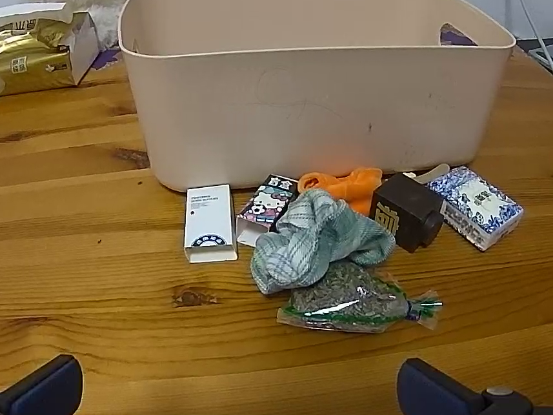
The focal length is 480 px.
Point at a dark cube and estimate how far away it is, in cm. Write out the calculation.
Location: (408, 215)
Endpoints: (375, 191), (438, 233)
Apparent span = √((438 − 375)² + (233 − 191)²) = 76 px
Physical span ≈ 5.1 cm
Depth = focal length × physical span ÷ apparent span = 480 × 5.1 ÷ 76 = 32.2 cm
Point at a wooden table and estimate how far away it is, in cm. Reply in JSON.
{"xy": [46, 225], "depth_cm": 35.0}
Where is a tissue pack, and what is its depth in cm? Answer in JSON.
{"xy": [476, 206], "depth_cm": 31.4}
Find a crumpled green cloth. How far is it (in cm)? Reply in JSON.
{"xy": [315, 237], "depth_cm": 25.2}
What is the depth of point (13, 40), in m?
0.495
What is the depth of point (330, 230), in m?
0.250
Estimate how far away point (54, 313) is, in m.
0.291
